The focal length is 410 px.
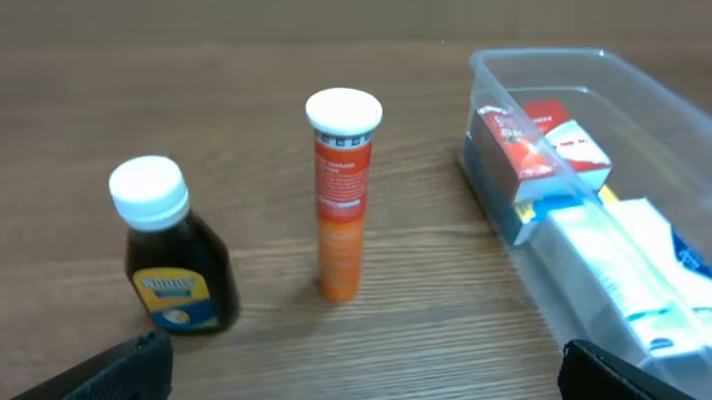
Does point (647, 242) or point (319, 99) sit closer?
point (319, 99)

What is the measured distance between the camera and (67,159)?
0.362 meters

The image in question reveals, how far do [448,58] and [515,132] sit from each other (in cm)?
30.1

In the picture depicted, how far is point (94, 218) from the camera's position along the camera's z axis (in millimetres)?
312

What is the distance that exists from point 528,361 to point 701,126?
7.74 inches

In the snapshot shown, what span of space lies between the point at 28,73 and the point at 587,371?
60.2cm

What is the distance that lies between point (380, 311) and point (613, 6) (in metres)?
0.640

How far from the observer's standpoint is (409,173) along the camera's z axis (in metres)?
0.369

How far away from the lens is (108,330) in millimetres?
245

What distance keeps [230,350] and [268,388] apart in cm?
3.4

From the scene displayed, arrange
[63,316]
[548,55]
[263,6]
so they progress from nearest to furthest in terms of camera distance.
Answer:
1. [63,316]
2. [548,55]
3. [263,6]

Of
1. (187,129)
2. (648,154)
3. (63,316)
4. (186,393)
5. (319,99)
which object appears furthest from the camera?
(187,129)

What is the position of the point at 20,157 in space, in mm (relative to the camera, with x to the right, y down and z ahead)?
(-295, -37, 362)

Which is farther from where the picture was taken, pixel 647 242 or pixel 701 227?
pixel 701 227

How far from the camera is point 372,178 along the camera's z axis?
36.2 cm

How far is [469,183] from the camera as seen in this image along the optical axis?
0.362 meters

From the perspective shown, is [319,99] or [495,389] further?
[495,389]

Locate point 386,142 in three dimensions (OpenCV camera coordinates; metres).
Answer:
(0.031, -0.057, 0.404)

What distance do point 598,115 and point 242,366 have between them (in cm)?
34.3

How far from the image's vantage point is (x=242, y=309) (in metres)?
0.260

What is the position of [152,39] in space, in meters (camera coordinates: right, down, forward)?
(-0.268, -0.212, 0.545)

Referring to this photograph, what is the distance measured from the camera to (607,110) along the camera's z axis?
0.337 metres

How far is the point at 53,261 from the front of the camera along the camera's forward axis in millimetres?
281
